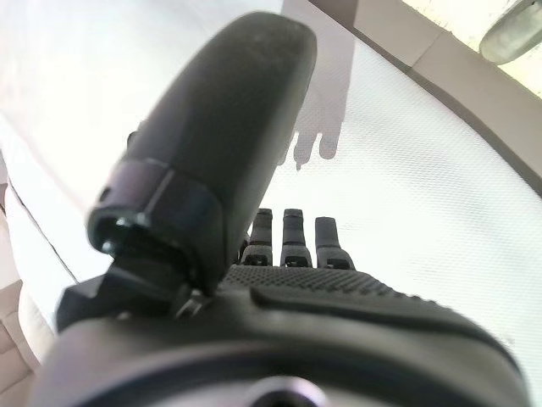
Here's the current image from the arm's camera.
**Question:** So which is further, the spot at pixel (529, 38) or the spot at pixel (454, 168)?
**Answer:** spot at pixel (529, 38)

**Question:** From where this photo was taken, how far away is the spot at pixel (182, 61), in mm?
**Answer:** 325

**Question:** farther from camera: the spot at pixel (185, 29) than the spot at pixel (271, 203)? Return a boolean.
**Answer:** true

